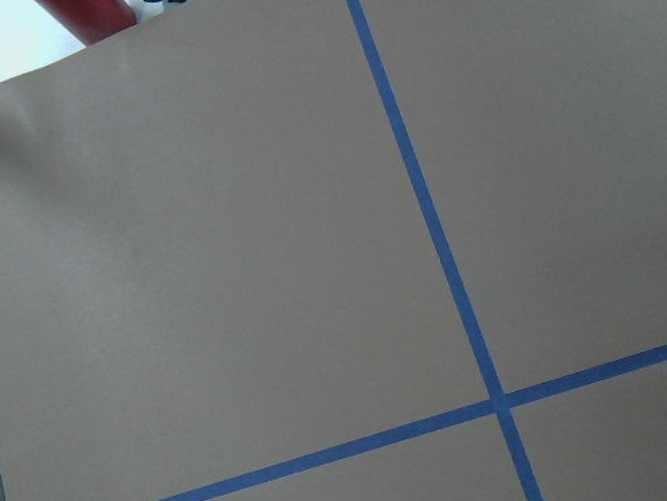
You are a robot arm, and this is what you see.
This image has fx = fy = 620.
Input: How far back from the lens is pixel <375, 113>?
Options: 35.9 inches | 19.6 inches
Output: 19.6 inches
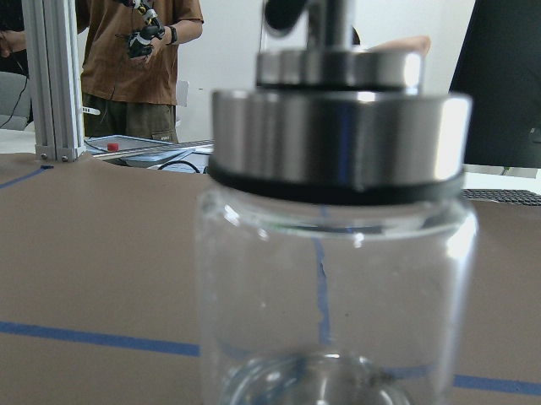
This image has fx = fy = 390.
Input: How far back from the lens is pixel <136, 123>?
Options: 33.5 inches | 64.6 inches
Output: 64.6 inches
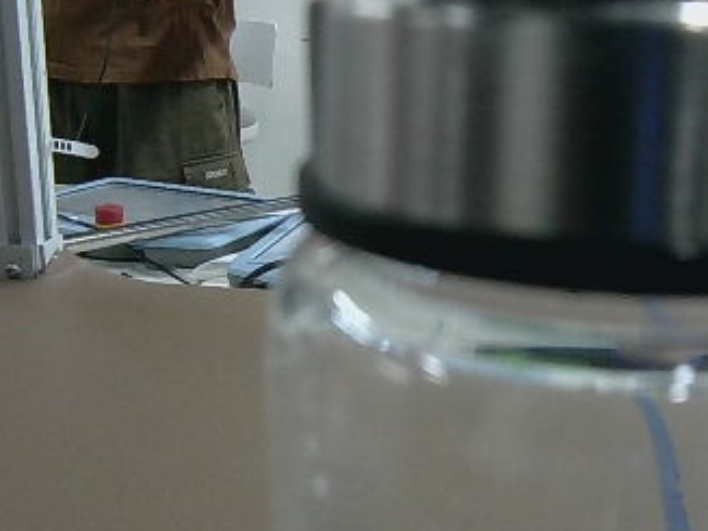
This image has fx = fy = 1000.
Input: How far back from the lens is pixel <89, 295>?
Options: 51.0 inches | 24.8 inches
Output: 24.8 inches
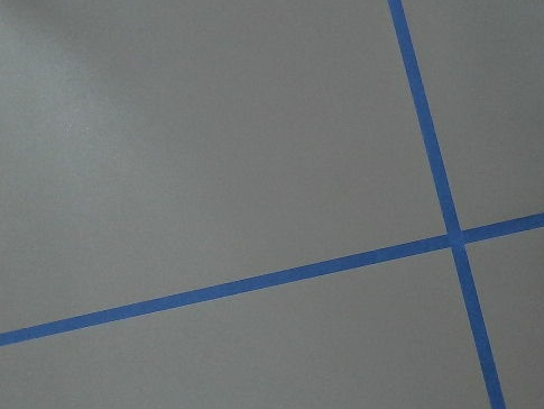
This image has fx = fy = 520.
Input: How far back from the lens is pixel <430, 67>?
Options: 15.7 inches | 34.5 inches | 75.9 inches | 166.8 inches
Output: 15.7 inches
